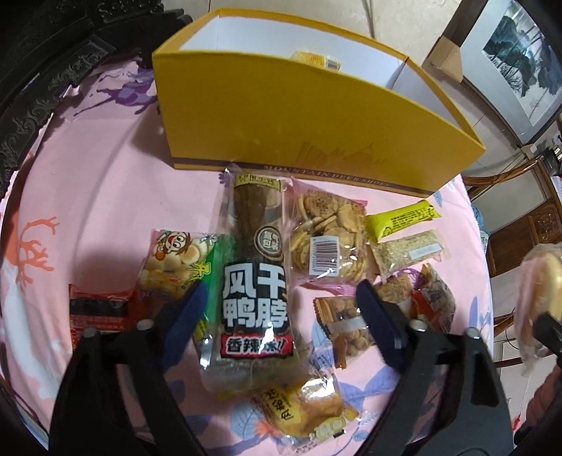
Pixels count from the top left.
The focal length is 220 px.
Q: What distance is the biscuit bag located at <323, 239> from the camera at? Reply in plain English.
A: The distance from the camera to the biscuit bag located at <323, 239> is 162 mm.
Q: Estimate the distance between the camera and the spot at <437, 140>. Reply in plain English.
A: The image puts the spot at <437, 140> at a depth of 151 mm.
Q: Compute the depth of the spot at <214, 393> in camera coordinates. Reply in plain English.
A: From the lens, the spot at <214, 393> is about 119 mm away.
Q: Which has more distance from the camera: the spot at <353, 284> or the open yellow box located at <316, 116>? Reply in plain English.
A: Between the open yellow box located at <316, 116> and the spot at <353, 284>, the object deeper in the scene is the spot at <353, 284>.
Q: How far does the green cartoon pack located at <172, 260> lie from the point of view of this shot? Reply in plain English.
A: From the viewpoint of this photo, the green cartoon pack located at <172, 260> is 136 mm away.
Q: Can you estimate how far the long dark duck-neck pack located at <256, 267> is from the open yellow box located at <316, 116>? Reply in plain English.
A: The distance separating the open yellow box located at <316, 116> and the long dark duck-neck pack located at <256, 267> is roughly 112 mm.
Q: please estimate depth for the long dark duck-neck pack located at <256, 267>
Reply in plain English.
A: The range from the camera to the long dark duck-neck pack located at <256, 267> is 127 mm.
